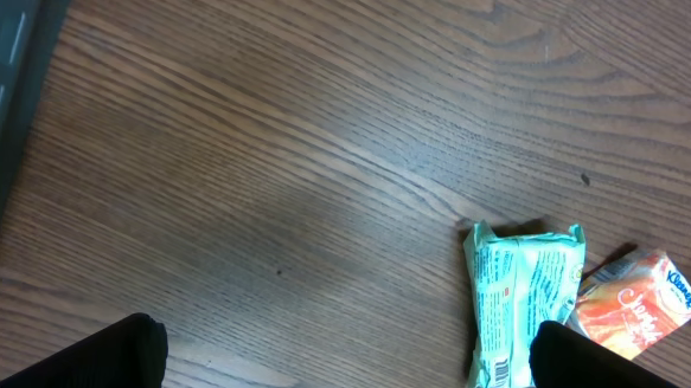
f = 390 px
Estimate depth: the surface at column 349, row 109.
248 millimeters
Estimate depth: the surface at column 231, row 297.
253 millimeters
Estimate depth: the surface at column 503, row 128.
258 millimeters
Estimate depth: the surface at column 641, row 340.
249 millimeters
Estimate depth: the surface at column 0, row 278.
239 millimeters
Estimate depth: the surface at column 240, row 252.
250 millimeters
